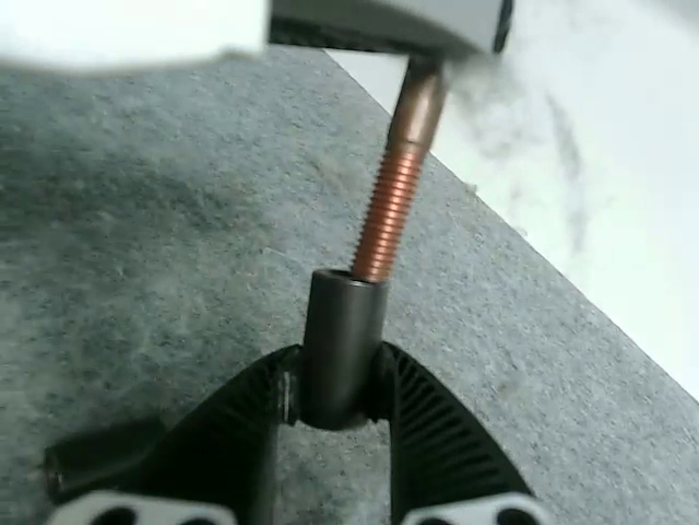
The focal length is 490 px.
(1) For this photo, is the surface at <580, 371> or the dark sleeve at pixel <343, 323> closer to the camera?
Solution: The dark sleeve at pixel <343, 323> is closest.
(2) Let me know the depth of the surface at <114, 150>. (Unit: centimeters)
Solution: Roughly 27.8 cm from the viewpoint.
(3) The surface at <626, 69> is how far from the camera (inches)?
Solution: Around 15.5 in.
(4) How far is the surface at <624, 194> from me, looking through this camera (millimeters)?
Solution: Maybe 416 mm.
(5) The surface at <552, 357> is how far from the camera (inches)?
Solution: It's about 13.9 in away.
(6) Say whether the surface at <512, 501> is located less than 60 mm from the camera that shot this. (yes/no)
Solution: No.
